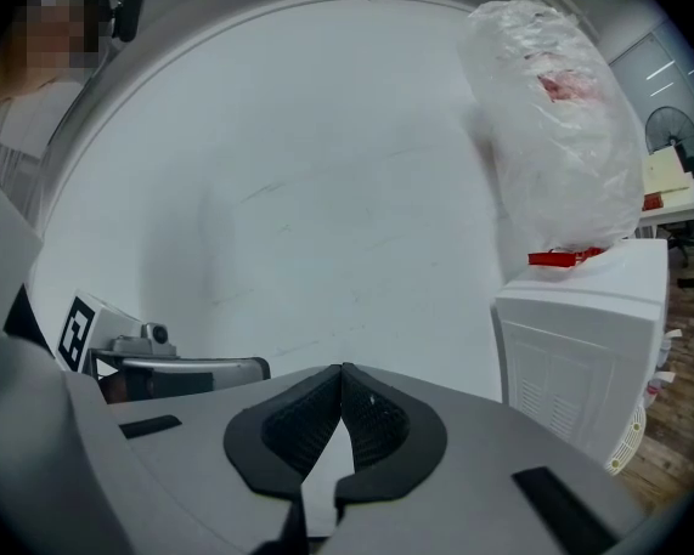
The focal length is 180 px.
Relative to the camera, the spot at pixel x=227, y=332 sits at a depth of 30.0 centimetres.
The z-distance from the camera to the spot at pixel x=212, y=341 is 29.7 centimetres.
The spot at pixel x=373, y=281 sits 31.9 centimetres from the camera.
